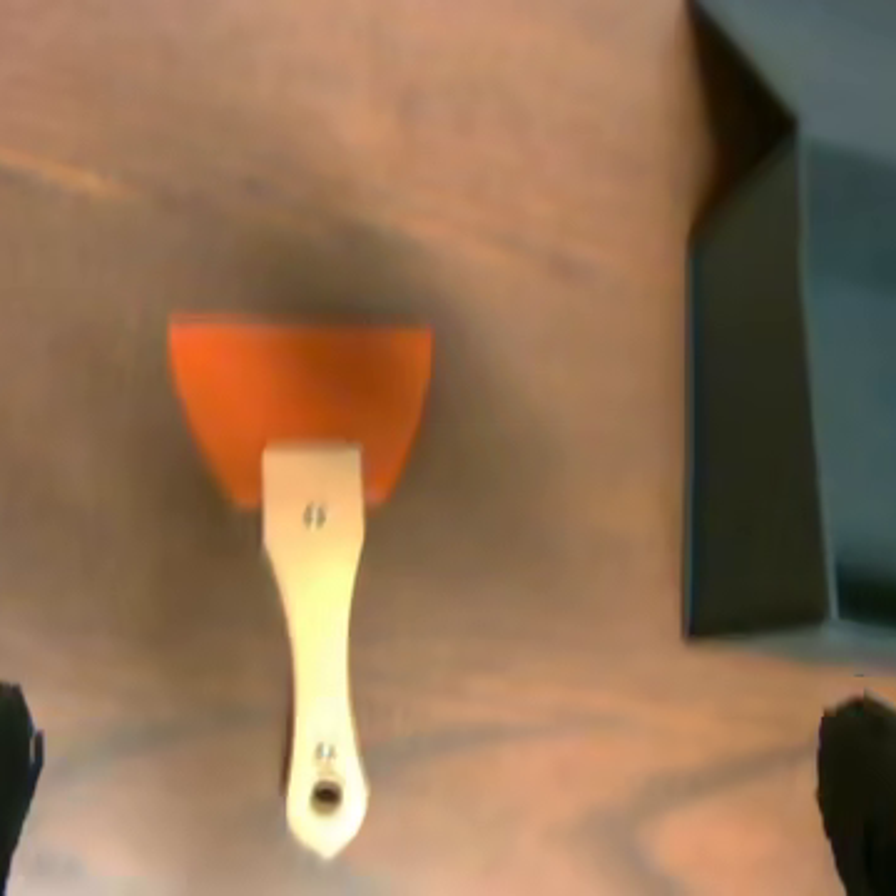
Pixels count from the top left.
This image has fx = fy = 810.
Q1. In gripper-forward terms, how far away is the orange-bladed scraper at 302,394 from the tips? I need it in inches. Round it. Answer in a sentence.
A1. That'd be 8 in.

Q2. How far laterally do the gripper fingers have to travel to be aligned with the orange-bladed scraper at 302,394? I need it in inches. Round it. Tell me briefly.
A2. For the orange-bladed scraper at 302,394: 2 in to the left.

